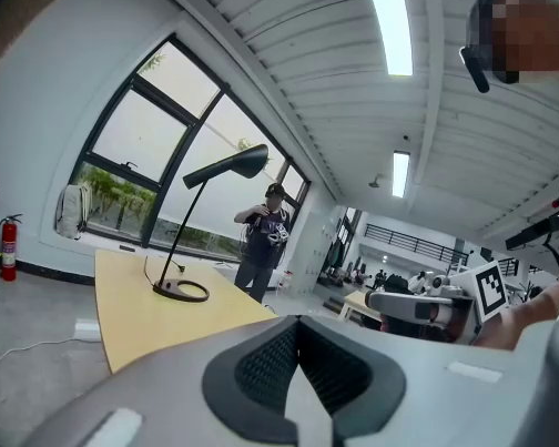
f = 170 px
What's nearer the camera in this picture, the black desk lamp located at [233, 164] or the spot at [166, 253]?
The black desk lamp located at [233, 164].
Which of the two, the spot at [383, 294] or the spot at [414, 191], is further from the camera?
The spot at [414, 191].
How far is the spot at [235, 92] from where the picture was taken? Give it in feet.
6.3 feet.
